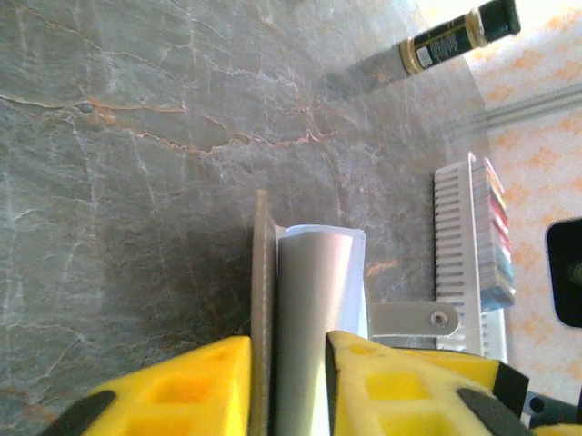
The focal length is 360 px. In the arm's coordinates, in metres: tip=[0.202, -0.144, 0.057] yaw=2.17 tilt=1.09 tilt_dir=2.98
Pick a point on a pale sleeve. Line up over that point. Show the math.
Pale sleeve: pixel (314, 300)
Going straight down, the gripper lands at: (274, 349)
Error right in the picture ≈ 0.009 m
Error up in the picture ≈ 0.013 m
Picture right, in the arm's axes = (cos(yaw), sin(yaw)) = (cos(2.17), sin(2.17)) = (-0.564, 0.826)
Picture up, in the arm's axes = (-sin(yaw), cos(yaw)) = (-0.826, -0.564)
Move = error right * picture right + error up * picture up = 0.009 * (-0.564, 0.826) + 0.013 * (-0.826, -0.564) = (-0.016, 0.000) m
New position = tip + move = (0.202, -0.144) + (-0.016, 0.000) = (0.186, -0.144) m
Length of the move = sqrt((-0.016)^2 + 0.000^2) = 0.016 m
Already lined up (within 0.02 m)? 0.016 < 0.02, so yes
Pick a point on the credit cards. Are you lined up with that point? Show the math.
Credit cards: pixel (496, 241)
Going straight down, the gripper lands at: (274, 349)
Error right in the picture ≈ 0.307 m
Error up in the picture ≈ 0.070 m
Picture right, in the arm's axes = (cos(yaw), sin(yaw)) = (cos(2.17), sin(2.17)) = (-0.564, 0.826)
Picture up, in the arm's axes = (-sin(yaw), cos(yaw)) = (-0.826, -0.564)
Move = error right * picture right + error up * picture up = 0.307 * (-0.564, 0.826) + 0.070 * (-0.826, -0.564) = (-0.231, 0.214) m
New position = tip + move = (0.202, -0.144) + (-0.231, 0.214) = (-0.029, 0.070) m
Length of the move = sqrt((-0.231)^2 + 0.214^2) = 0.315 m
Lined up (within 0.02 m)? 0.315 >= 0.02, so no
